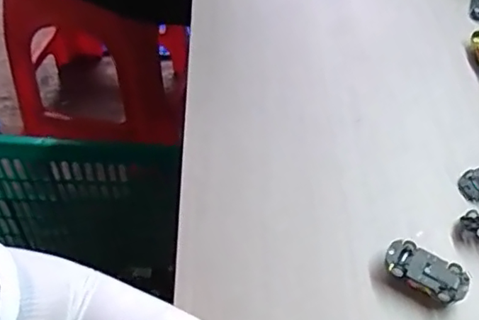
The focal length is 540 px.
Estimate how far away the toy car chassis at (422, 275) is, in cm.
41.4
